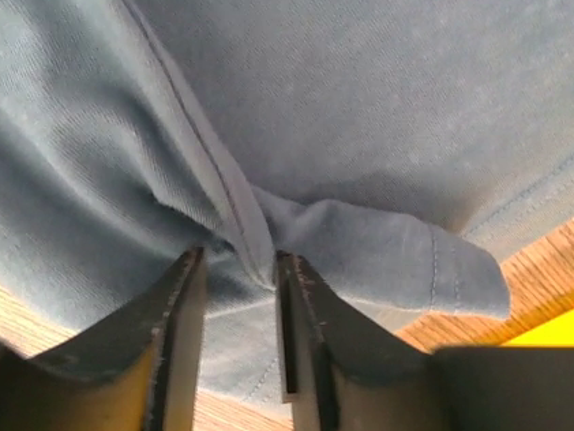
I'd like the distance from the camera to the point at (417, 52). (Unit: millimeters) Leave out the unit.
135

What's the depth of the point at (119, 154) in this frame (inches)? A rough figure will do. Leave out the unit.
5

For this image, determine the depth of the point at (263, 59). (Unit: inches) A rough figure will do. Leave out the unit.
5

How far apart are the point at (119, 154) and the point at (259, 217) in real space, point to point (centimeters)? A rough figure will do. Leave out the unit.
4

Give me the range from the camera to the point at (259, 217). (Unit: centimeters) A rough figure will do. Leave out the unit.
15

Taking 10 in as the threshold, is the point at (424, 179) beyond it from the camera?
No

